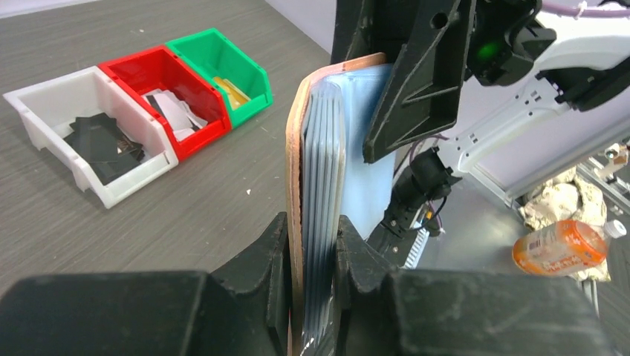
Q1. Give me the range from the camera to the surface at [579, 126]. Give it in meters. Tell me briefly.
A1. Relative to the camera, the surface at [579, 126] sits at a depth of 0.718 meters.

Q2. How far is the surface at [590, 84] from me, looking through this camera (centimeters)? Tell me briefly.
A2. The surface at [590, 84] has a depth from the camera of 41.9 centimeters.

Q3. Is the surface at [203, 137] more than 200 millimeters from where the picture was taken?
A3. yes

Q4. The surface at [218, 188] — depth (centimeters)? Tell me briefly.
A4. From the viewpoint of this photo, the surface at [218, 188] is 53.6 centimeters away.

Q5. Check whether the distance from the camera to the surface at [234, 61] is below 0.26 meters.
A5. no

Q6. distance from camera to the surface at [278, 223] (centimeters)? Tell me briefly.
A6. The z-distance from the camera to the surface at [278, 223] is 12.3 centimeters.

